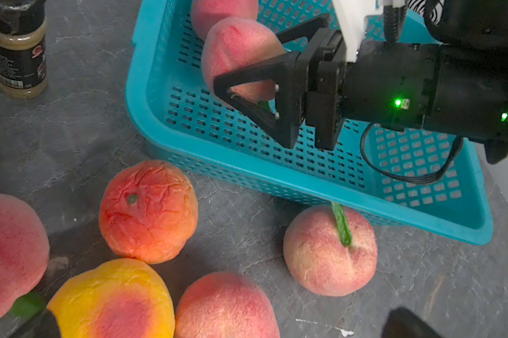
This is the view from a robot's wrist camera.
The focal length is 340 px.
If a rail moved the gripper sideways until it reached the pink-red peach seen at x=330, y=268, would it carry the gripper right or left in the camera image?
right
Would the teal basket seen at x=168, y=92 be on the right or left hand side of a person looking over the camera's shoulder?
left
